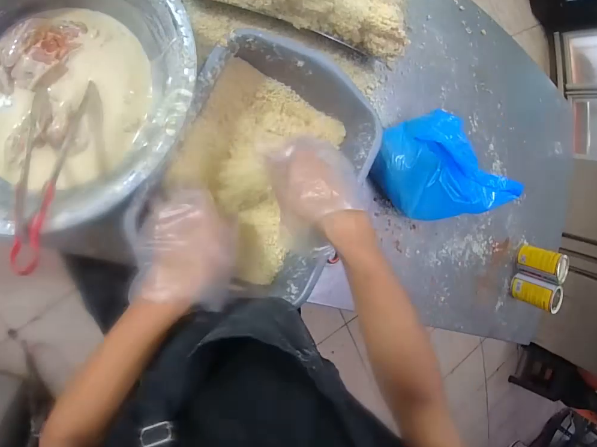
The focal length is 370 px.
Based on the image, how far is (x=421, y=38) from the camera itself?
68.2 centimetres

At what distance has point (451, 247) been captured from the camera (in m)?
0.748

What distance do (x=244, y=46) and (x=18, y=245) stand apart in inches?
14.49

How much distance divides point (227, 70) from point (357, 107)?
189 mm

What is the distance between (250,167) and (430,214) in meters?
0.320

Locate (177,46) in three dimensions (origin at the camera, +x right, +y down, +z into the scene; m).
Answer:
(-0.134, -0.221, 0.395)

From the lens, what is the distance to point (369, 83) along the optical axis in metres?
0.630

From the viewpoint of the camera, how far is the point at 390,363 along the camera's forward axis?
0.365 meters

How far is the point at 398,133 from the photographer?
61.1 centimetres

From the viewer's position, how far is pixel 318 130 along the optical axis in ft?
1.836

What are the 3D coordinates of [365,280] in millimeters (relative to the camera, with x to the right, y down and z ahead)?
(68, 55, 364)

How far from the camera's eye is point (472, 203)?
1.827 feet

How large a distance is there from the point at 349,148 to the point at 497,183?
27.9 centimetres

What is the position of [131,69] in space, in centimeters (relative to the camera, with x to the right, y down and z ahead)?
(-22.3, -23.0, 45.7)

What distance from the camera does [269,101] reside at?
0.546m

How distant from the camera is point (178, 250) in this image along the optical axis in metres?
0.350
